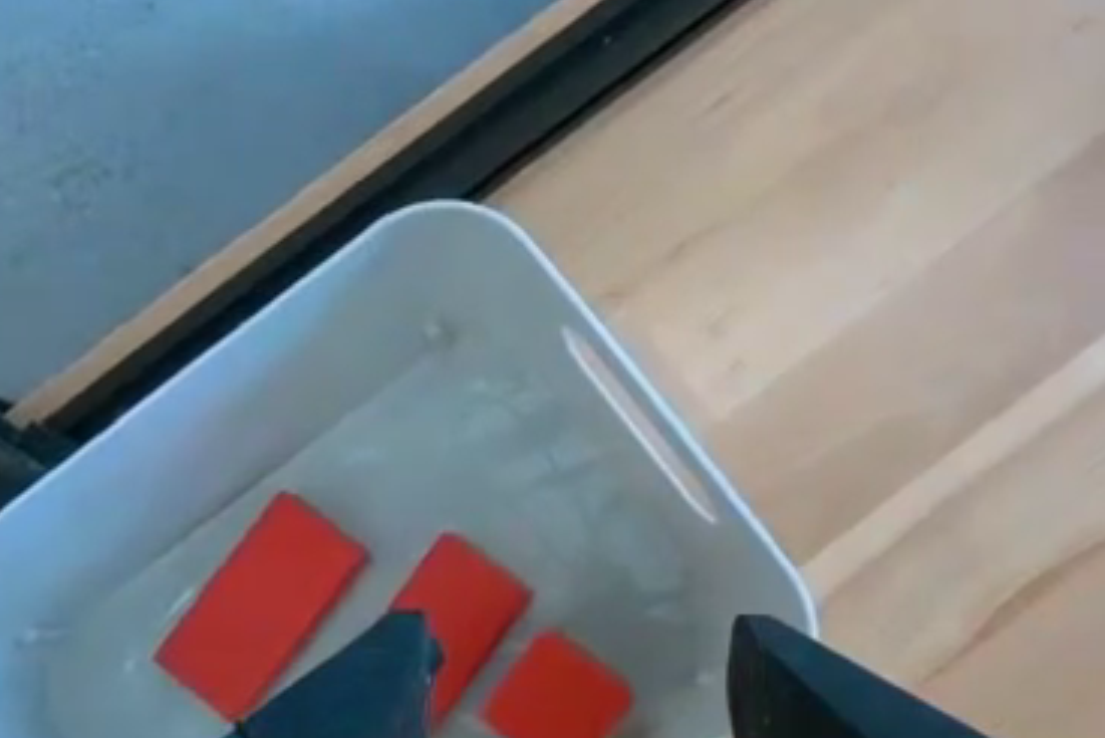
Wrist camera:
<question>How wide does the red block at (239, 634) measure?</question>
<answer>approx. 0.031m</answer>
<question>The red block at (239, 634) — how long is it?</question>
<answer>approx. 0.059m</answer>
<question>Compute the depth of the red block at (239, 634) in camera coordinates.</question>
<answer>approx. 0.271m</answer>
